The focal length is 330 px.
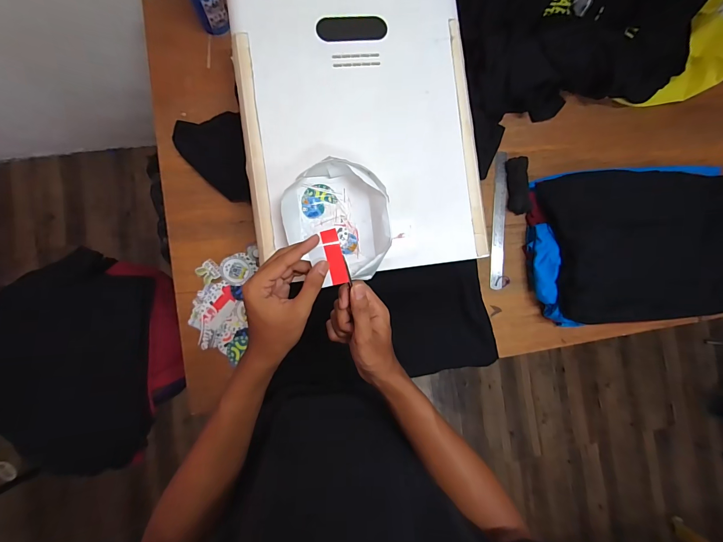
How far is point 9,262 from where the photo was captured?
135.3cm

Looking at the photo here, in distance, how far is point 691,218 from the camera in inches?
29.96

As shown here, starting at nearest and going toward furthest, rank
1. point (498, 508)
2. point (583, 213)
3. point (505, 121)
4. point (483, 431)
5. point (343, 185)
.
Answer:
point (498, 508), point (343, 185), point (583, 213), point (505, 121), point (483, 431)

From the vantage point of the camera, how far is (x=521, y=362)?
5.167ft

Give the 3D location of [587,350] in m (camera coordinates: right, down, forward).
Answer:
(1.122, 0.392, 1.615)

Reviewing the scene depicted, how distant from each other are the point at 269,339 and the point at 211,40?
0.705 m

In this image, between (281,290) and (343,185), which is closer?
(281,290)

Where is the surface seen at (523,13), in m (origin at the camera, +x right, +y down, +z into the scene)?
(0.340, -0.542, 0.685)

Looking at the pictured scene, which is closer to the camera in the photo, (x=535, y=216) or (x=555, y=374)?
(x=535, y=216)

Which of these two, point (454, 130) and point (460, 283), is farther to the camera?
point (460, 283)

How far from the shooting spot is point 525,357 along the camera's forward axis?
1572 millimetres

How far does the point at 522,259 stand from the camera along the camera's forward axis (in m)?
0.756

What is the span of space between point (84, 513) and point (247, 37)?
1850mm

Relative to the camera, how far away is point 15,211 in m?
1.348

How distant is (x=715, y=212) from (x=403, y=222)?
788mm

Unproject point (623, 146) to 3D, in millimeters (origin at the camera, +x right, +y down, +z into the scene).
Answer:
(663, -315, 824)

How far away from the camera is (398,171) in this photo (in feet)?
1.857

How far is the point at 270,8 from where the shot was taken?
53.9cm

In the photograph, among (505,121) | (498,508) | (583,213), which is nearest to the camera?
(498,508)

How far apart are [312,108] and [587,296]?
2.155ft

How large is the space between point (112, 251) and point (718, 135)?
7.016 ft

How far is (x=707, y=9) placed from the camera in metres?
0.749

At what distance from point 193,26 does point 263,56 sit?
0.995 ft
